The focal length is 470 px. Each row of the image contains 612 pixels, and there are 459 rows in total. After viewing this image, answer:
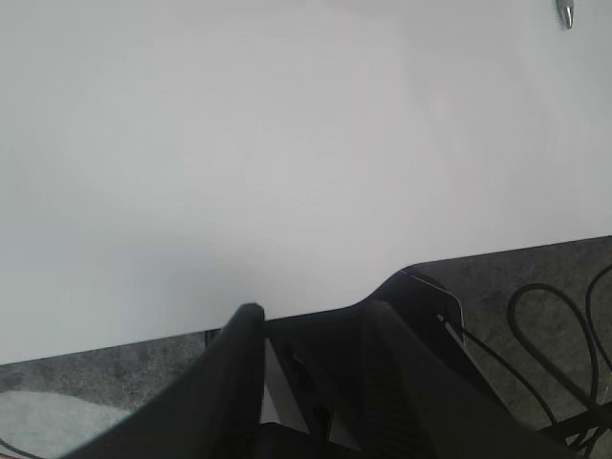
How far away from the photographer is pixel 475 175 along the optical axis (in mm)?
385

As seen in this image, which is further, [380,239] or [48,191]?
[380,239]

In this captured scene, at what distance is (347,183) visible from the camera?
35.9cm

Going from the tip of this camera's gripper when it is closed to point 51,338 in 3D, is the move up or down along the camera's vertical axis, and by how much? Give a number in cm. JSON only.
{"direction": "down", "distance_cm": 4.8}

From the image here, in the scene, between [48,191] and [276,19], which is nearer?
[48,191]

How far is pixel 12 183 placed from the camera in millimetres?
302

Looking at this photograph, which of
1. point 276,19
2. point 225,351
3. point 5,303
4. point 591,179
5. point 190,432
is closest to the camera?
point 190,432

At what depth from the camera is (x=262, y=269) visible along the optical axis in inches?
13.44

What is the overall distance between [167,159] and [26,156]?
0.09 metres

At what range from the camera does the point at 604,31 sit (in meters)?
0.42

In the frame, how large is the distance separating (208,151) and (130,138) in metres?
0.05

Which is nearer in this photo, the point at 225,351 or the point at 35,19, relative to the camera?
the point at 225,351

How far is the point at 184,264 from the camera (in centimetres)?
32.7

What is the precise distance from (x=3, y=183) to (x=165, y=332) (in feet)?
0.46

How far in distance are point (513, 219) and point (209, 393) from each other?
368 mm

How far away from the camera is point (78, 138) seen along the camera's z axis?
313 mm

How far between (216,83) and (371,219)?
0.500 ft

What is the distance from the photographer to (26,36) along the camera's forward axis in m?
0.31

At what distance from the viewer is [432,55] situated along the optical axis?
0.38 meters

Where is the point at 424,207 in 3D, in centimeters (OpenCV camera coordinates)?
(9.3, -0.5, 37.4)

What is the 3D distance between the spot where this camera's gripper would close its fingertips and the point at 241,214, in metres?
0.23

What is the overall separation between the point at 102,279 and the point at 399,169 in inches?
9.01

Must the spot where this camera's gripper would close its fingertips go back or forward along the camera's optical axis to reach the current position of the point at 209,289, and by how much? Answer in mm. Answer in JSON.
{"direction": "forward", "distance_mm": 211}

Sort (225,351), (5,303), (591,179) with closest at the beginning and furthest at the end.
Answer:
(225,351) < (5,303) < (591,179)

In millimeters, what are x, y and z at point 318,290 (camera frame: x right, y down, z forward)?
(9, 57, 352)

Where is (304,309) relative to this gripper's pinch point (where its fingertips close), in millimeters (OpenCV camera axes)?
(-4, 39, 229)

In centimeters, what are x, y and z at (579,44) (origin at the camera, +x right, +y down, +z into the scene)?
(23.6, -14.7, 41.0)
